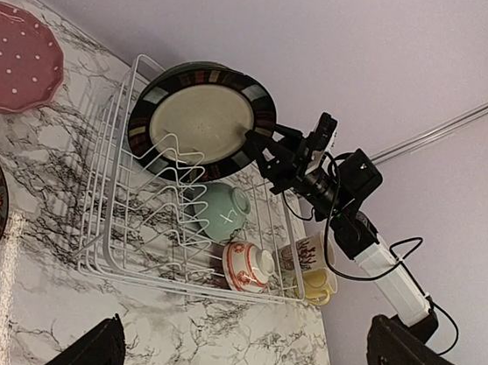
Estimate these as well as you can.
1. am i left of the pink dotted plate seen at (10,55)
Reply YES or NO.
NO
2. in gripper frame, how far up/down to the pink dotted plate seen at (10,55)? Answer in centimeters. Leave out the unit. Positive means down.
-12.6
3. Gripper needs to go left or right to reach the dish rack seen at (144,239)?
left
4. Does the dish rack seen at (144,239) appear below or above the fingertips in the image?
above
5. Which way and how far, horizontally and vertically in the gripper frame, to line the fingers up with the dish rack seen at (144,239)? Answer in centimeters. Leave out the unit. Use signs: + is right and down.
[-14.5, 15.6]
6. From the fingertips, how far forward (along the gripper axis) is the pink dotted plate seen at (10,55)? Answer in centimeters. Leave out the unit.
27.3
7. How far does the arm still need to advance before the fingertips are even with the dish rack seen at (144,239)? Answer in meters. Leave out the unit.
0.276
